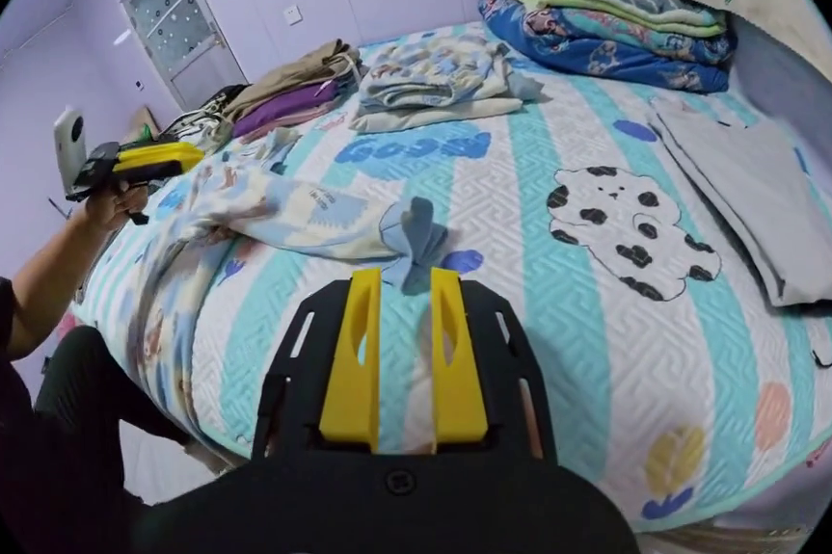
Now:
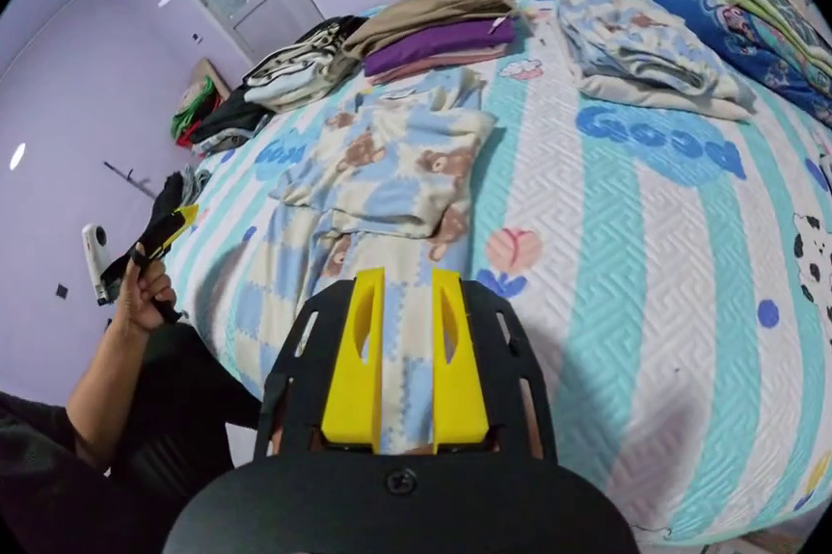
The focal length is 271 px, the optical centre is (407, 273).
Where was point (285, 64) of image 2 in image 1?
[188, 126]
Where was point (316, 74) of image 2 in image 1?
[206, 136]
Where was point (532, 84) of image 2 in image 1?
[329, 131]
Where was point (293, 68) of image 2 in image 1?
[192, 130]
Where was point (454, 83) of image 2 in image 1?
[271, 141]
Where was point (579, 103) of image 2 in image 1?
[352, 140]
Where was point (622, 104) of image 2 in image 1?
[387, 132]
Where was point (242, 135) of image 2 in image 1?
[154, 184]
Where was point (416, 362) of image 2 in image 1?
[179, 316]
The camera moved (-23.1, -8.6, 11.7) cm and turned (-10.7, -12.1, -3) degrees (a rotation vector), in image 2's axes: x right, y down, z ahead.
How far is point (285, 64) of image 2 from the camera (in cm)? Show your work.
In image 1: (188, 126)
Lens distortion: too large to triangulate
Depth by eye: about 56.4 cm
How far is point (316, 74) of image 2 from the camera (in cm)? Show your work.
In image 1: (206, 136)
Lens distortion: too large to triangulate
Depth by eye: about 53.7 cm
